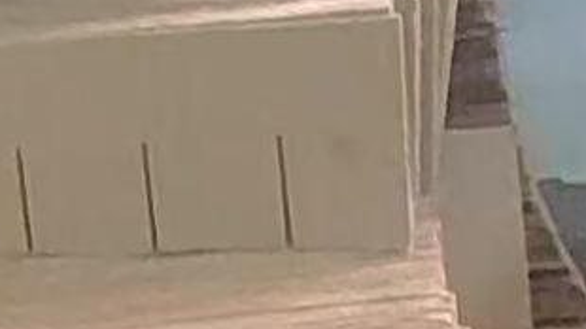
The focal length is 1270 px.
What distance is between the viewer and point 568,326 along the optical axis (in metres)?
0.841

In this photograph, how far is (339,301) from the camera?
70.0 cm

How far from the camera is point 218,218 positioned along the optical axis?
75.1cm

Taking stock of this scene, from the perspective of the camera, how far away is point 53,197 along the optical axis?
76.6cm

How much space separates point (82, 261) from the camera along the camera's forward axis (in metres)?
0.767

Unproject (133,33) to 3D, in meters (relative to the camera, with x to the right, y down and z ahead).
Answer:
(-0.093, -0.077, 0.738)

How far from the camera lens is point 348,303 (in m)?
0.697

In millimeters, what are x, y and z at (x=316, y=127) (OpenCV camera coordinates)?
(13, -21, 727)

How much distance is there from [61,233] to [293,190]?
0.489 ft

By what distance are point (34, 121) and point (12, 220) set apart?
0.064 m

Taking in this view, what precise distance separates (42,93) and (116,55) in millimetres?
54

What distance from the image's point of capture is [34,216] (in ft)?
2.530

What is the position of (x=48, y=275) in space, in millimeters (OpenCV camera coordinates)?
(-148, 67, 762)

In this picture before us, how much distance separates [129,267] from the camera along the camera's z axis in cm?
76.0

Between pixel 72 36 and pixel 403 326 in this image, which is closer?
pixel 403 326

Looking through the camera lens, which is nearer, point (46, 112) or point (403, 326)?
point (403, 326)

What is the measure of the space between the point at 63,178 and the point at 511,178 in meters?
0.281

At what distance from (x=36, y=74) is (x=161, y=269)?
138 millimetres

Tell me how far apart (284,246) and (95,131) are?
133mm

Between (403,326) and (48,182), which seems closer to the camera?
(403,326)

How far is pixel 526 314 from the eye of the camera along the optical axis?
0.837 meters
